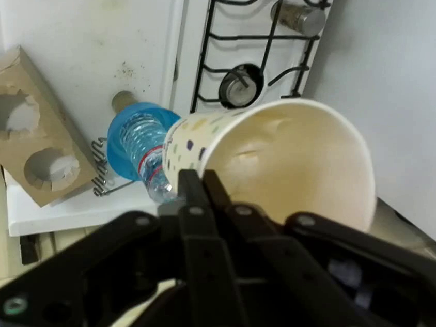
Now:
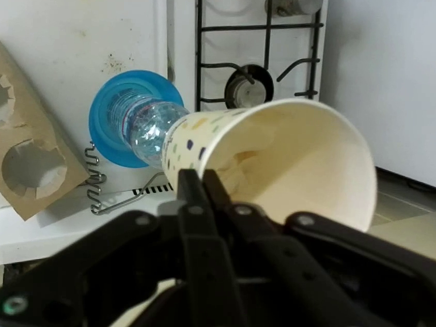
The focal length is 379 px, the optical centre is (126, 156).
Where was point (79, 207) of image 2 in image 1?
[84, 189]
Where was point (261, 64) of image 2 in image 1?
[258, 65]
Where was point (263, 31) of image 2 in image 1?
[265, 40]
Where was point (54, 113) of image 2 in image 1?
[67, 112]
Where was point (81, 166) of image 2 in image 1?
[91, 165]
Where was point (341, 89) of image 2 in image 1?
[320, 88]
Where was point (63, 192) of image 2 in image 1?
[74, 187]
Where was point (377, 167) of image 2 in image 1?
hidden
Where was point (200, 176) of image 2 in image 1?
on the gripper
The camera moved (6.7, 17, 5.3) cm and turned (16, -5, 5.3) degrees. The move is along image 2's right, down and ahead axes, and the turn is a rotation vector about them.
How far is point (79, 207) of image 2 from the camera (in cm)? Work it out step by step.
In image 1: (84, 189)
Lens distortion: small
With the camera's turn undone = (84, 189) rotated by (-16, 5, -5.3) degrees = (124, 303)
Shift in y = 303 - 207 = 96 px
Pixels from centre = 303 - 156 = 147 px
Depth = (focal length · move down - pixels from centre · move ahead) / shift = (379 · 17 - 147 · 5.3) / 96 = (6443 - 779.1) / 96 = 5663.9 / 96 = 59.0 cm
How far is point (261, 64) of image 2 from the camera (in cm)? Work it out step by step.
In image 1: (258, 65)
Lens distortion: small
With the camera's turn undone = (258, 65) rotated by (-16, 5, -5.3) degrees = (287, 158)
Shift in y = 158 - 64 = 94 px
Pixels from centre = 158 - 156 = 2 px
Depth = (focal length · move down - pixels from centre · move ahead) / shift = (379 · 17 - 2 · 5.3) / 94 = (6443 - 10.6) / 94 = 6432.4 / 94 = 68.4 cm
